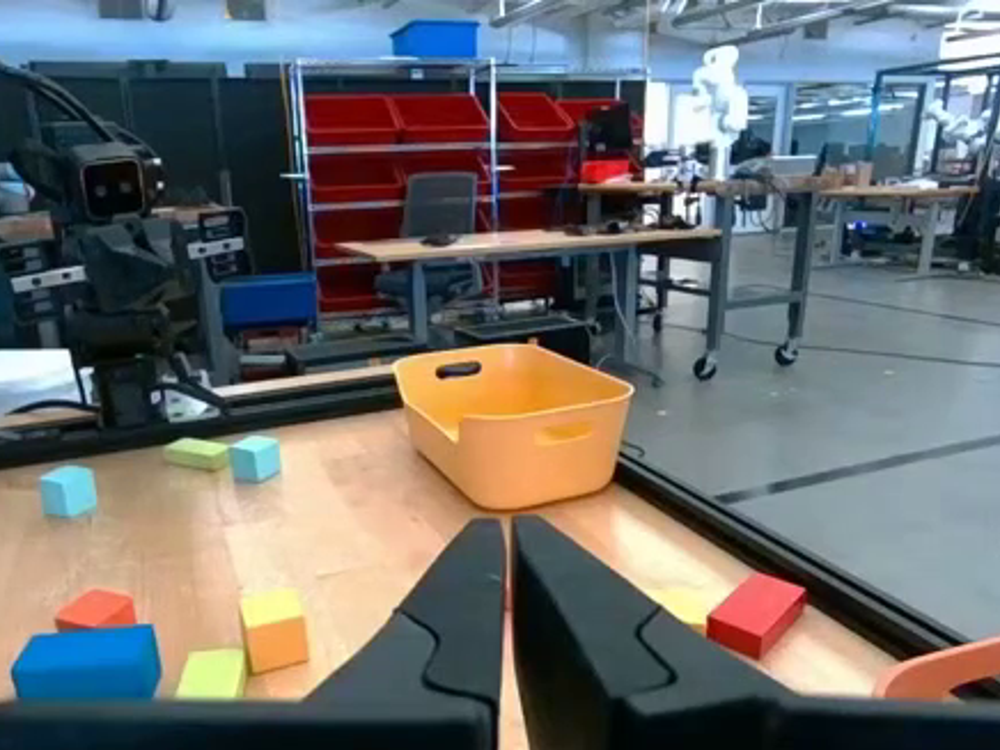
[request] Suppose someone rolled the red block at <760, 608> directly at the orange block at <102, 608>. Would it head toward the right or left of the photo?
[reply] left
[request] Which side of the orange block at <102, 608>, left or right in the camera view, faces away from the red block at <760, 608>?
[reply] left
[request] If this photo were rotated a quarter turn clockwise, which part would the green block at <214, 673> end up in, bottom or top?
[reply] top
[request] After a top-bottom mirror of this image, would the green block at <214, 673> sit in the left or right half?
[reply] left
